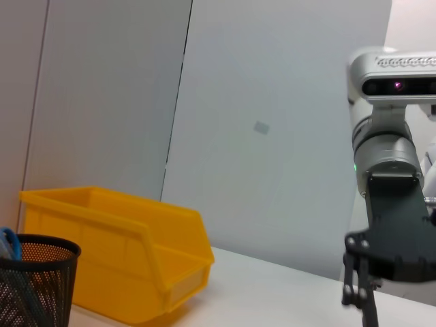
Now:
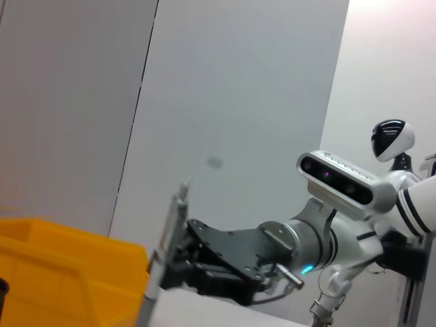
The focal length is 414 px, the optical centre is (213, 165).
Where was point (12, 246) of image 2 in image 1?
[78, 212]
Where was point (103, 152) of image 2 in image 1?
[151, 124]
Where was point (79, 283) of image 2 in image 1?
[142, 245]
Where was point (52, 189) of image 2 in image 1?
[107, 160]
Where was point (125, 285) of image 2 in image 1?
[182, 248]
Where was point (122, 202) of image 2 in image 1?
[171, 172]
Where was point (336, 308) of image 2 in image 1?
hidden
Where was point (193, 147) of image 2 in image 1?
[238, 115]
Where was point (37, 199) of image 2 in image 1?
[93, 171]
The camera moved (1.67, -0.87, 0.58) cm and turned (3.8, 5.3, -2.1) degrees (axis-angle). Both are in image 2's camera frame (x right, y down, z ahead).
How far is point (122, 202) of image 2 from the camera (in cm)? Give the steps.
In image 1: (171, 172)
Lens distortion: small
Without the rotation = (171, 172) rotated by (-3.8, -5.3, 2.1) degrees = (131, 198)
Shift in x = 131 - 122 = 9 px, too small to triangulate
Depth: about 90.2 cm
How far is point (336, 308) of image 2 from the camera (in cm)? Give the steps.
In image 1: hidden, so can't triangulate
Depth: about 199.2 cm
